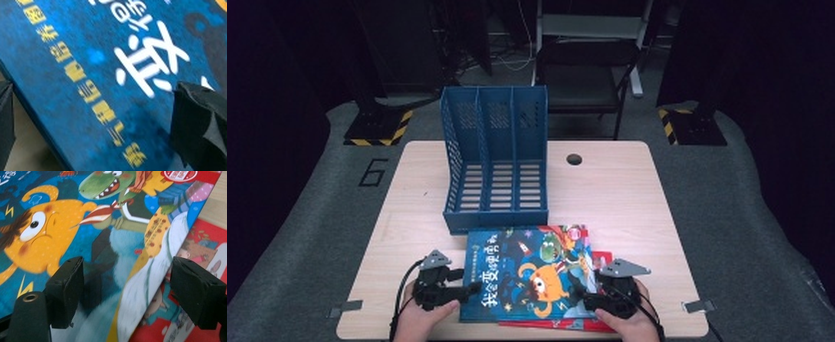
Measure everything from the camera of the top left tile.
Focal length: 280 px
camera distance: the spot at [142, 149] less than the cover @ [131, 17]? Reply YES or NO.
YES
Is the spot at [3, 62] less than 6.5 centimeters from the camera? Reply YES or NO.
NO
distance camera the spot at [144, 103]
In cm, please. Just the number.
11
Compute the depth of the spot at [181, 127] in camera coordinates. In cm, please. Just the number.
10
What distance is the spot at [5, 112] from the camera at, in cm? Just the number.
8
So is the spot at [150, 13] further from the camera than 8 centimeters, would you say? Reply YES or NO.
YES
